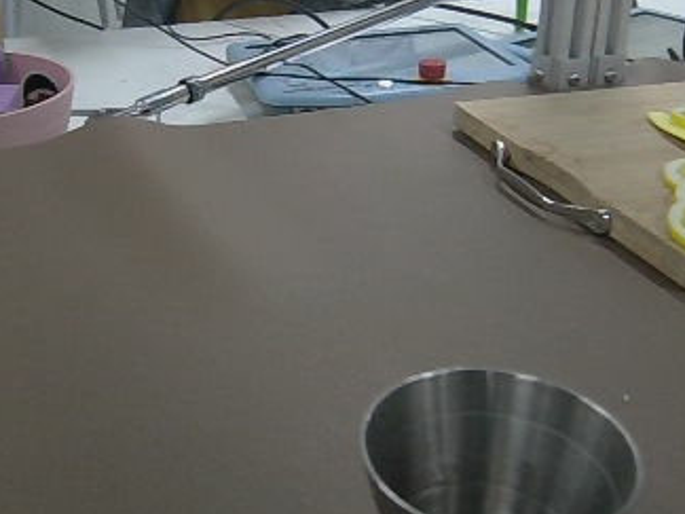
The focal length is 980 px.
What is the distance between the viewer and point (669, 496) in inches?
13.26

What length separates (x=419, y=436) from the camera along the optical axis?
0.608 ft

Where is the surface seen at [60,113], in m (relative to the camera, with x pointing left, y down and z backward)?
(0.210, -0.107, -0.722)

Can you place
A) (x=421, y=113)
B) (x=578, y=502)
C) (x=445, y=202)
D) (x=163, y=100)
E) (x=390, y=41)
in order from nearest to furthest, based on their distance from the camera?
(x=578, y=502), (x=445, y=202), (x=421, y=113), (x=163, y=100), (x=390, y=41)

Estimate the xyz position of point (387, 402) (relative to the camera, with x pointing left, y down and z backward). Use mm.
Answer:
(-8, 27, -181)

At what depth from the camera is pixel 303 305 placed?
1.457 ft

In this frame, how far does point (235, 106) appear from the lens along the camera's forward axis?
992 mm

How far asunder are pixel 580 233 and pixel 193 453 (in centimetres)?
25.8

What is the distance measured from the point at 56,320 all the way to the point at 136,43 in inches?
33.84

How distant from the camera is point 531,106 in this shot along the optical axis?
65.1 centimetres

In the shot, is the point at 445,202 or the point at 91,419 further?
the point at 445,202

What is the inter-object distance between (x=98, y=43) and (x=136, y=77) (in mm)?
167

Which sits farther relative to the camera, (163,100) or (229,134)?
(163,100)

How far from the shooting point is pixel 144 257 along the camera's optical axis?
18.96 inches

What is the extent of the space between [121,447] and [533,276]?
8.66 inches

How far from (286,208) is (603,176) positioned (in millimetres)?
175

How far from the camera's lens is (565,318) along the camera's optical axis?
0.440 meters

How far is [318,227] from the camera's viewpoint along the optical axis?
20.36 inches

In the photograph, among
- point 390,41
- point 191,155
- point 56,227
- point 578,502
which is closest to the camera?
point 578,502

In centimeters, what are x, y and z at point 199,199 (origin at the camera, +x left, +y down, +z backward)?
(7.9, -3.2, -54.3)

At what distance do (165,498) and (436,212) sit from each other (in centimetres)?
26.0

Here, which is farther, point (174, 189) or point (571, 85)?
point (571, 85)

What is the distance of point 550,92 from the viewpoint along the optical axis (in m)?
0.720
